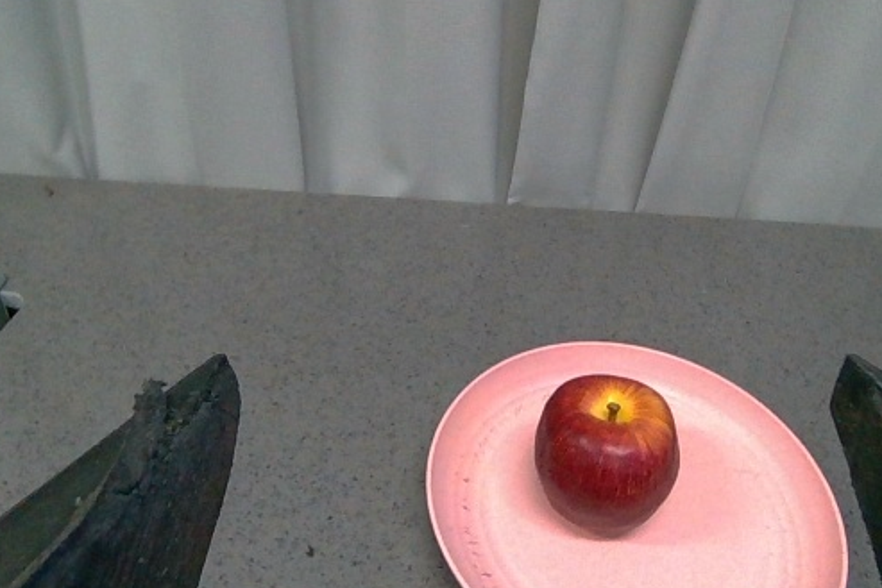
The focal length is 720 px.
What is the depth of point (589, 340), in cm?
54.1
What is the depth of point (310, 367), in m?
0.500
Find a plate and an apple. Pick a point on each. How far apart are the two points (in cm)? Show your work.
Plate: pixel (732, 578), depth ≈ 37.4 cm
Apple: pixel (603, 435), depth ≈ 36.0 cm
Gap in the image plane ≈ 10.7 cm
Depth gap = 37.4 - 36.0 = 1.4 cm
Total distance = √(gap in the image plane² + depth gap²) = √(10.7² + 1.4²) = 10.8 cm
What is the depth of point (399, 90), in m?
0.649
